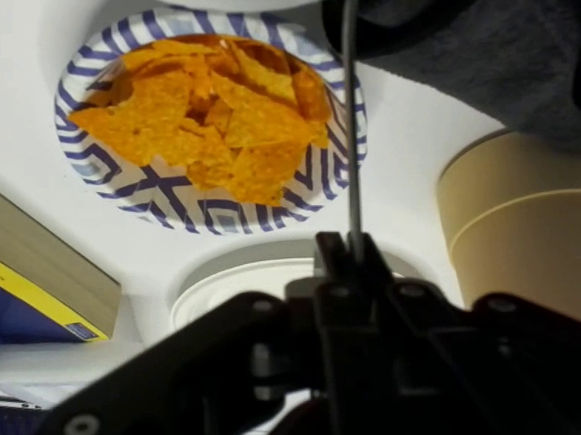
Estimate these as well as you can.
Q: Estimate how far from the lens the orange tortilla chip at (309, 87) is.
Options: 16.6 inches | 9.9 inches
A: 9.9 inches
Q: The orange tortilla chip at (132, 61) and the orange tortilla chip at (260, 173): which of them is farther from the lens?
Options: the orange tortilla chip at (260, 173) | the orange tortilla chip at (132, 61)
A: the orange tortilla chip at (260, 173)
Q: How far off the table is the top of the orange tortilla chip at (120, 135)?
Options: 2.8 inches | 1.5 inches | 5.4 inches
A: 1.5 inches
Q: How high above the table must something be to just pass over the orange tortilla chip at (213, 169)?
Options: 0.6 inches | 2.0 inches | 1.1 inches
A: 1.1 inches
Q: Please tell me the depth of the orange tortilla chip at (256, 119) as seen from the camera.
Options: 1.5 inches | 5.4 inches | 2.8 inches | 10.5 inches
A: 10.5 inches
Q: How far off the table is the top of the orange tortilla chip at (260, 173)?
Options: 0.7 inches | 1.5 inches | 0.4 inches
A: 1.5 inches
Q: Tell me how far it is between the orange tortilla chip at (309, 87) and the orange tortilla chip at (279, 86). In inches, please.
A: 0.6 inches.
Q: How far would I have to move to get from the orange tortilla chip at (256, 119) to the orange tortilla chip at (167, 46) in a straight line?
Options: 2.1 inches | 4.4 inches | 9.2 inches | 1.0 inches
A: 2.1 inches
